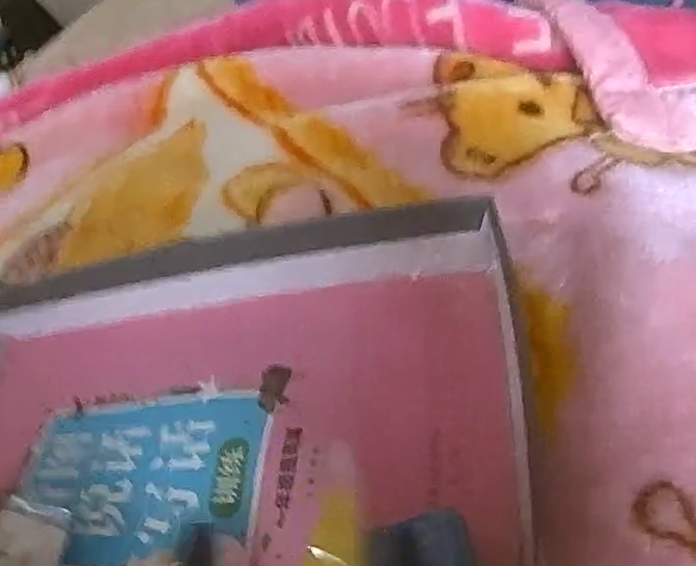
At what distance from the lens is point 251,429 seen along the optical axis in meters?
0.248

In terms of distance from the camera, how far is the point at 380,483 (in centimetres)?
21.7

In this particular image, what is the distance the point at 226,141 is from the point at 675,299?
12.69 inches

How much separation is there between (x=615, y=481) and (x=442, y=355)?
0.290 ft

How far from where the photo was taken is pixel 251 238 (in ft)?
0.976

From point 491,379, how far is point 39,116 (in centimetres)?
54.8

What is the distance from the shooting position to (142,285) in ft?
1.042

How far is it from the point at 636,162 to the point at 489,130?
0.089 meters

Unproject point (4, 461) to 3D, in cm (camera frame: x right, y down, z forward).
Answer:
(-17.1, 8.4, 27.5)

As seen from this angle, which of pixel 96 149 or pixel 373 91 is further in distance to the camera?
pixel 96 149

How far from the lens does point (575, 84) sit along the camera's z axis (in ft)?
1.166

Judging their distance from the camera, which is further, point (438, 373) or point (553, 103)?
point (553, 103)

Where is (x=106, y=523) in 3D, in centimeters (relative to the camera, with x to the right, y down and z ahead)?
(-9.8, 9.5, 23.0)

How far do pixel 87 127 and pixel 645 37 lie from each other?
45.9 centimetres

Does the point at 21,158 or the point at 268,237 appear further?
the point at 21,158

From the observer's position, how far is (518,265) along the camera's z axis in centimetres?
28.6

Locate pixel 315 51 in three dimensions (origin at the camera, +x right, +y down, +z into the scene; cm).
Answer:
(-2.1, -17.3, 45.2)

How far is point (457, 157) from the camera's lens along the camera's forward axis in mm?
352

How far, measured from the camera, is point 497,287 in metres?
0.270

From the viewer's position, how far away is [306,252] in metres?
0.296

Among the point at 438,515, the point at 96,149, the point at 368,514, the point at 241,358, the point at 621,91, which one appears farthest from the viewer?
the point at 96,149

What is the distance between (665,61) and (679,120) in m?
0.051

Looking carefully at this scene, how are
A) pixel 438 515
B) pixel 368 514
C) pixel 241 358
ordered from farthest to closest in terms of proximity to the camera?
pixel 241 358 > pixel 368 514 > pixel 438 515
